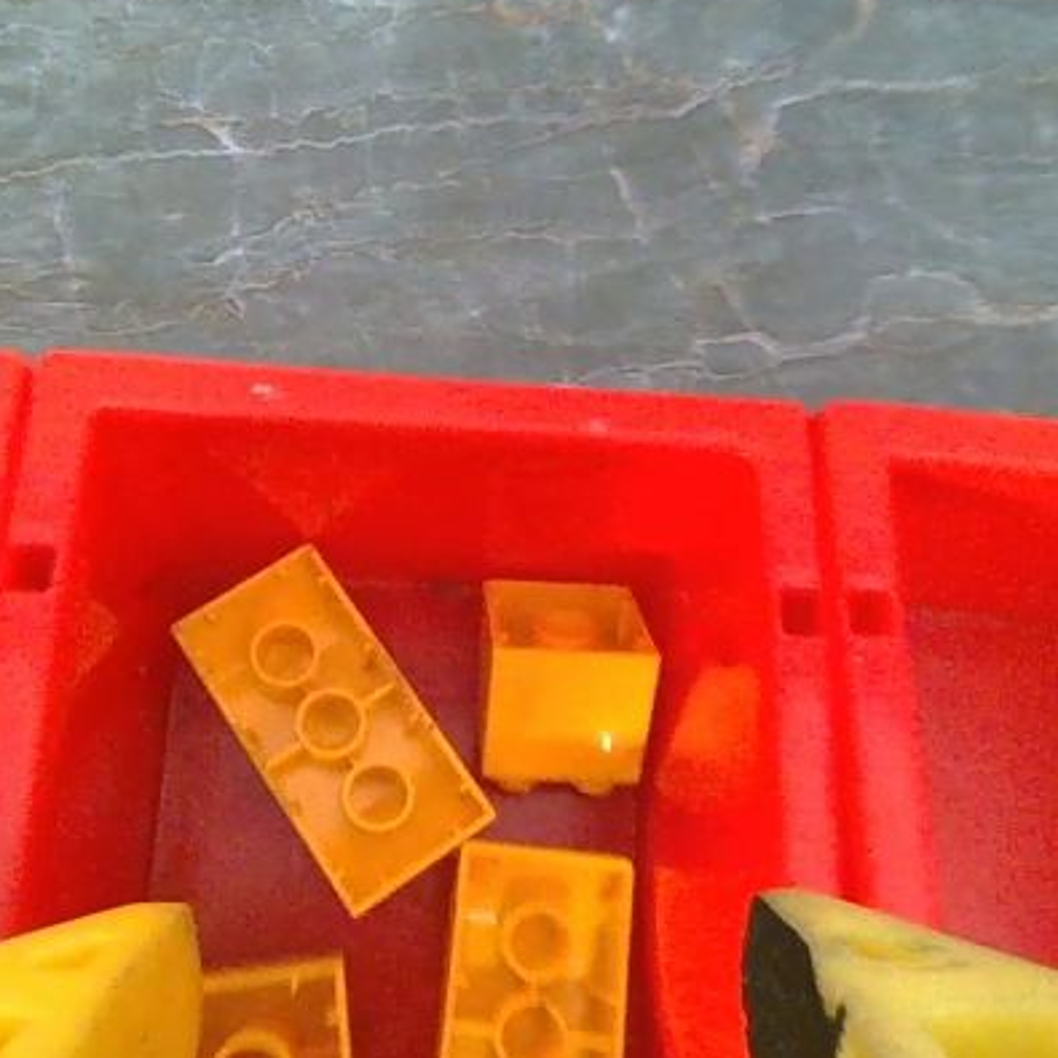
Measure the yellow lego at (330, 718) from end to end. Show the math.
True span ~ 6.3 cm
Edges: (244, 582), (425, 867)
Apparent span = sqrt((425 - 244)**2 + (867 - 582)**2) = 338 px
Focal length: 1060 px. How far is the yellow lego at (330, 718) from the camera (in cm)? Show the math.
Depth = focal length * true span / apparent span = 1060 * 6.3 / 338 = 19.8 cm
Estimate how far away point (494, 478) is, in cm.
17.5
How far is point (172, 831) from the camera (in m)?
0.211
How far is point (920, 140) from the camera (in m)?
0.280
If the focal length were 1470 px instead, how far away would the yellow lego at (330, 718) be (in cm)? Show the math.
Depth = focal length * true span / apparent span = 1470 * 6.3 / 338 = 27.4 cm
